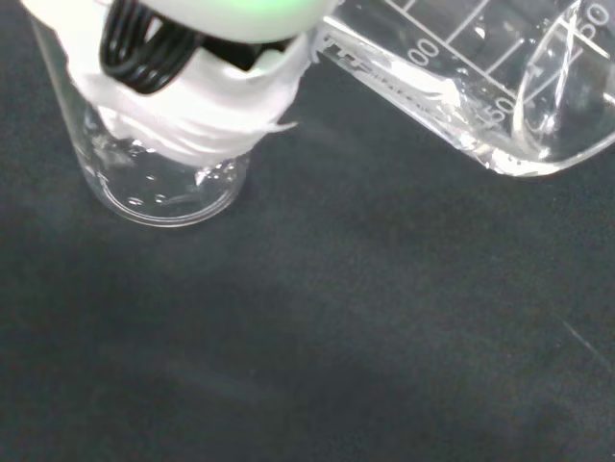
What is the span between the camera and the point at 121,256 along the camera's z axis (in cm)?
21.4

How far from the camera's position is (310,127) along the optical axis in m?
0.26

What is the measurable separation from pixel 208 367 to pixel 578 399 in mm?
135

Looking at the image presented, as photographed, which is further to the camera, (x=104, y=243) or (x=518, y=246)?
(x=518, y=246)

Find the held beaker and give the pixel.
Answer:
(499,90)

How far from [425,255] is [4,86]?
0.603 ft

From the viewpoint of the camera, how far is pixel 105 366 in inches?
7.64

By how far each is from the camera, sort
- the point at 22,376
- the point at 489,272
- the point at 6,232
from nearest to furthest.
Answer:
the point at 22,376 < the point at 6,232 < the point at 489,272

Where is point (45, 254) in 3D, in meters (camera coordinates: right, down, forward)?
(-0.093, 0.008, 0.209)

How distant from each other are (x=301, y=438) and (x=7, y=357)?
98 millimetres

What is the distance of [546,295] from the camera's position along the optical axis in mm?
237

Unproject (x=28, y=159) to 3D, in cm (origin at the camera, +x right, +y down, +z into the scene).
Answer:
(-10.8, -2.8, 22.6)

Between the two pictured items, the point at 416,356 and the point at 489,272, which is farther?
the point at 489,272

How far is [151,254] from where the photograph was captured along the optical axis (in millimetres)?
216

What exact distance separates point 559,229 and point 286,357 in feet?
0.44

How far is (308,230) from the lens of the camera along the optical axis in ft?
0.76

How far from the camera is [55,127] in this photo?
235 millimetres

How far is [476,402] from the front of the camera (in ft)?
0.69

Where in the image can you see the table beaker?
(164,178)
